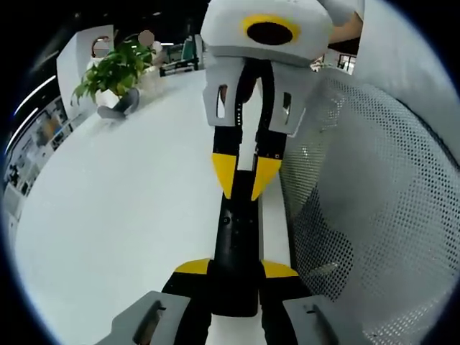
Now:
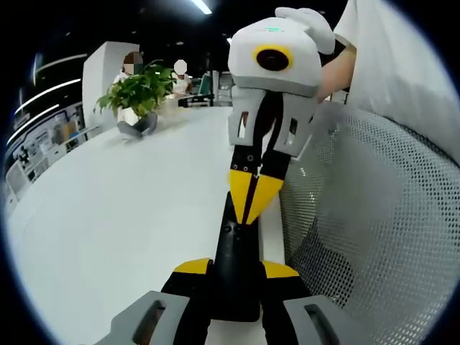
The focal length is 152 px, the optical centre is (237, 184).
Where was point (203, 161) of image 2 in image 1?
[191, 134]
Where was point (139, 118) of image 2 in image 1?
[119, 97]
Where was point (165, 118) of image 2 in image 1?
[147, 91]
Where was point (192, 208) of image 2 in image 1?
[187, 191]
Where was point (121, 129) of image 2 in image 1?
[101, 114]
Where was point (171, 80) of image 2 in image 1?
[149, 52]
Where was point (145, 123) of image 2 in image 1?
[127, 102]
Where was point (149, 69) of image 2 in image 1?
[124, 45]
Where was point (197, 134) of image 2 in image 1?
[183, 103]
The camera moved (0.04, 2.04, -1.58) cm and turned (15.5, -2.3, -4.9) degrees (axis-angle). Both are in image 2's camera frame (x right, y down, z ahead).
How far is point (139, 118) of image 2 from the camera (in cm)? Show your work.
Same point in image 1: (119, 97)
Lens distortion: too large to triangulate
Depth by eye ~ 48.4 cm
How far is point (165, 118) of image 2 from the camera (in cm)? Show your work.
Same point in image 1: (147, 91)
Lens distortion: too large to triangulate
Depth by eye ~ 55.0 cm
